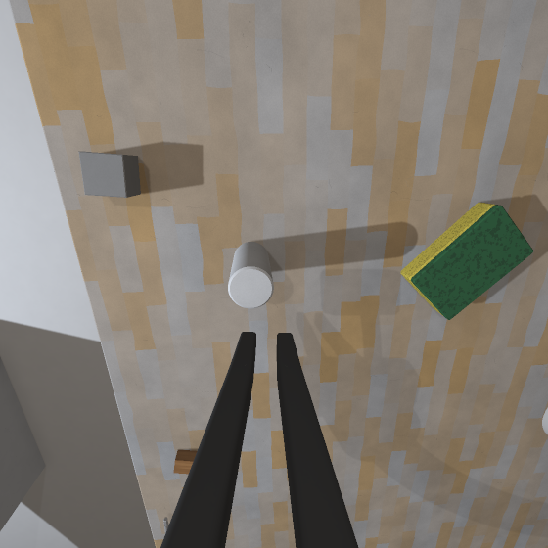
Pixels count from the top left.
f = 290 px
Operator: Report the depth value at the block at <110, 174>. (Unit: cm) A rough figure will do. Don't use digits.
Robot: twenty-one centimetres
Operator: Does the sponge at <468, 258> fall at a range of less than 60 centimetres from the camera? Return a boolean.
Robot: true
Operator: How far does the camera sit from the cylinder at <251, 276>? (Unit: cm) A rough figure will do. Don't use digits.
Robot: twenty centimetres
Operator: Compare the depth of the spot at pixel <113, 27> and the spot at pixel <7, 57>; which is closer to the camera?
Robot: the spot at pixel <113, 27>
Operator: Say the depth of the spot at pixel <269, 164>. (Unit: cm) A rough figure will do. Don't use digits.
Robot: twenty-four centimetres
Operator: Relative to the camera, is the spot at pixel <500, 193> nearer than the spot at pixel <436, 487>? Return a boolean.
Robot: true
